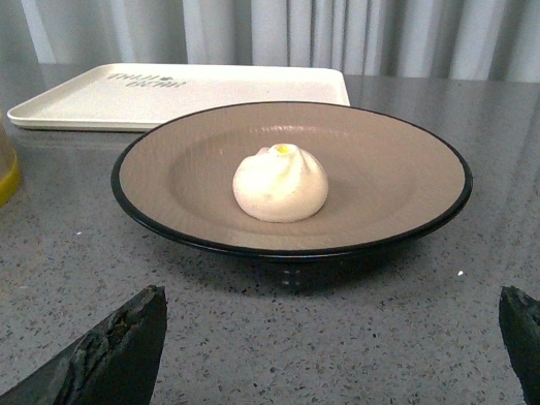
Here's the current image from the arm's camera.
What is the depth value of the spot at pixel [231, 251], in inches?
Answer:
7.1 in
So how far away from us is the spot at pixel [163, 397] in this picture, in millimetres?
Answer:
172 mm
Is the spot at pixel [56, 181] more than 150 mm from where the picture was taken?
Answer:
yes
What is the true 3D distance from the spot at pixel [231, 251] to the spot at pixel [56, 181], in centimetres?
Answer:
23.6 cm
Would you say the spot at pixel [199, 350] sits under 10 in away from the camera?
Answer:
yes
